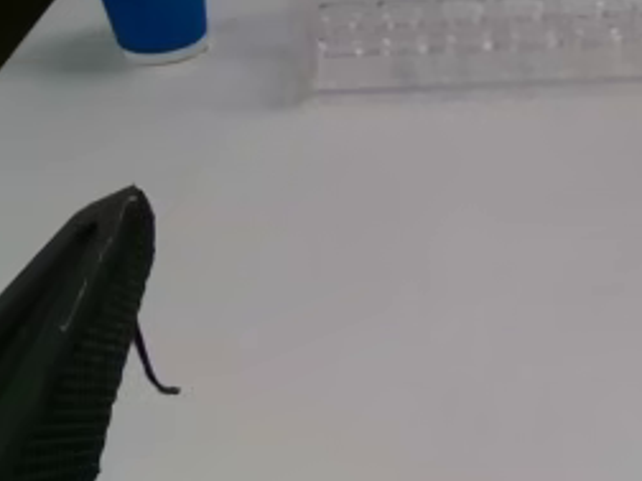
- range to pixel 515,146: 430 millimeters.
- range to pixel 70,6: 621 millimeters.
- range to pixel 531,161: 419 millimeters.
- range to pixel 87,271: 96 millimeters.
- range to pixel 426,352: 328 millimeters.
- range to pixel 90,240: 102 millimeters.
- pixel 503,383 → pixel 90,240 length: 238 millimeters.
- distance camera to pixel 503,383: 312 millimeters.
